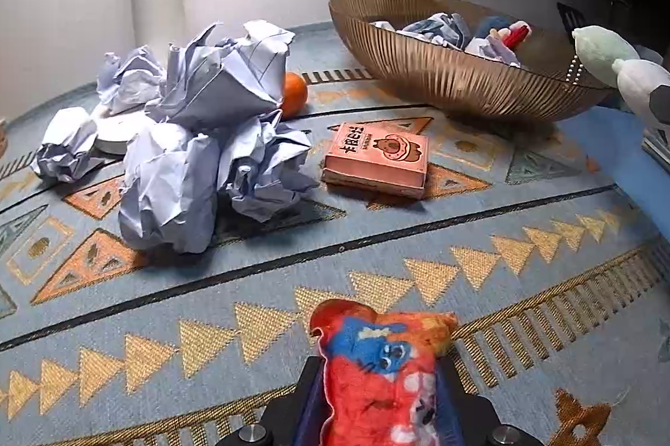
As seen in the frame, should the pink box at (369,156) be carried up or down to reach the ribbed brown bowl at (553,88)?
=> up
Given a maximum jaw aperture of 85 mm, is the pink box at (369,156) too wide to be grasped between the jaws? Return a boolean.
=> False
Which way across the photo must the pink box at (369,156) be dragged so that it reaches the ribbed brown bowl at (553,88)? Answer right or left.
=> right
